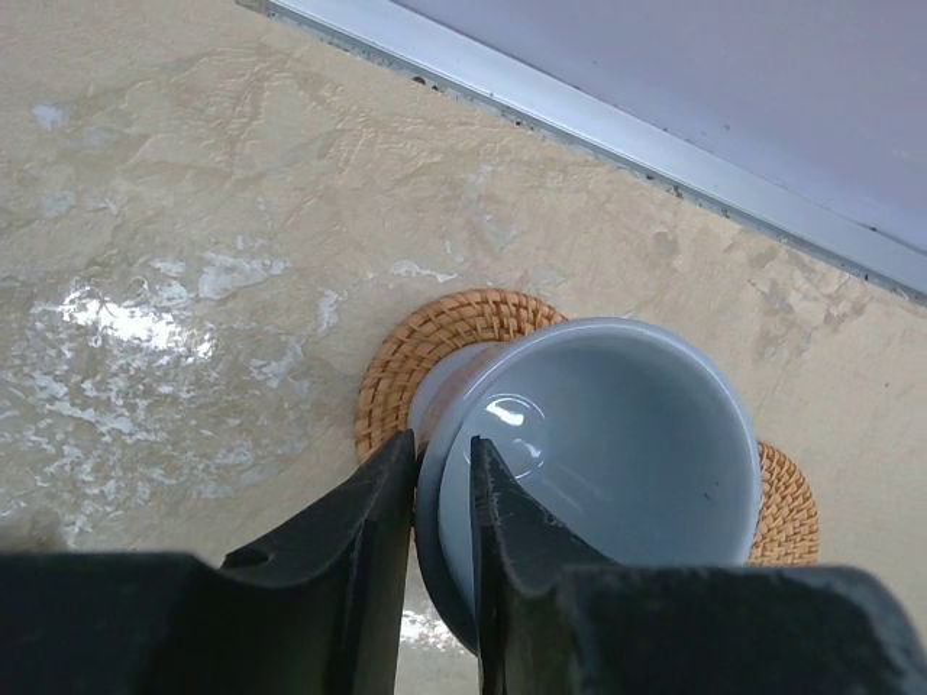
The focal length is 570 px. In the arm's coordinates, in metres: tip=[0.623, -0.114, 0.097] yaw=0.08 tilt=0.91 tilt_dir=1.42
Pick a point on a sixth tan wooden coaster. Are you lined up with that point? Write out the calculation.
Sixth tan wooden coaster: pixel (461, 319)
Going straight down, the gripper lands at: (396, 422)
Gap right in the image ~ 0.025 m
Gap up in the image ~ 0.040 m
Image right, in the arm's axes = (cos(yaw), sin(yaw)) = (cos(0.08), sin(0.08)) = (0.997, 0.080)
Image up, in the arm's axes = (-sin(yaw), cos(yaw)) = (-0.080, 0.997)
Move = gap right * image right + gap up * image up = 0.025 * (0.997, 0.080) + 0.040 * (-0.080, 0.997) = (0.022, 0.042) m
Target = tip + move = (0.623, -0.114) + (0.022, 0.042) = (0.645, -0.072) m
Distance to move = sqrt(0.022**2 + 0.042**2) = 0.047 m
Lined up (within 0.02 m)? 0.047 >= 0.02, so no
